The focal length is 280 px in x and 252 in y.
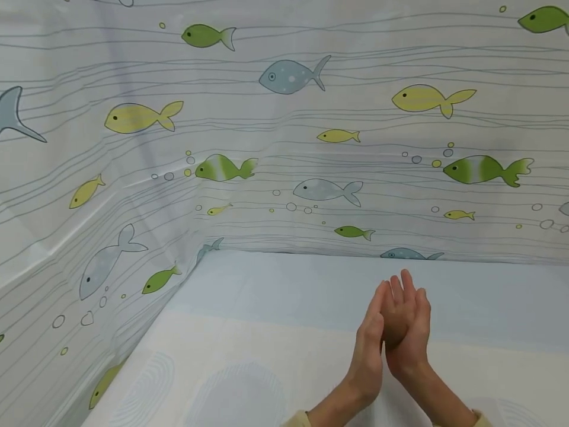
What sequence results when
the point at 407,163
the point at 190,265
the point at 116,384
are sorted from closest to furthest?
the point at 116,384 < the point at 407,163 < the point at 190,265

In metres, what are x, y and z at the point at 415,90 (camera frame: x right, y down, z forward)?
(0.254, -0.266, 0.523)

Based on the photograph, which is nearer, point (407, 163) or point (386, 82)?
point (386, 82)

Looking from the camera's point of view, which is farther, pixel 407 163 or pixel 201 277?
pixel 201 277

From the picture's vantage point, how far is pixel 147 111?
52.6cm

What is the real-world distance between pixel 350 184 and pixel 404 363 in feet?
1.40

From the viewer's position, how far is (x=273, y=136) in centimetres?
61.0

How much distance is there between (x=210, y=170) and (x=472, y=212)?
0.62 meters

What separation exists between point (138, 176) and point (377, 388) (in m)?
0.55

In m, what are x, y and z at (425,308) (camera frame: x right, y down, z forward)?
(0.186, 0.140, 0.355)

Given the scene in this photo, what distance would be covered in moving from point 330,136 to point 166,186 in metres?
0.36

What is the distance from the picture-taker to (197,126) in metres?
0.59

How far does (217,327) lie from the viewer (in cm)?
57.3

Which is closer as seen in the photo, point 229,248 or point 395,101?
point 395,101

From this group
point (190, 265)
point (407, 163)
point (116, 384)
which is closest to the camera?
point (116, 384)

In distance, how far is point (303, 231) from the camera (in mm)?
755

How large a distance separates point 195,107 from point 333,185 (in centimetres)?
34.8

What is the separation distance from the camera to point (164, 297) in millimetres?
638

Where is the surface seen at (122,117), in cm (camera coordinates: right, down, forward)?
(-27.8, -18.4, 50.2)

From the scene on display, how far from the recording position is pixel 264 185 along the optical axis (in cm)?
68.4

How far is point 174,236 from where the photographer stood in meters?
0.63

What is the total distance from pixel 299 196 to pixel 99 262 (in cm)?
42.7

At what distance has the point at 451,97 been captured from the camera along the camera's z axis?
51.4 centimetres
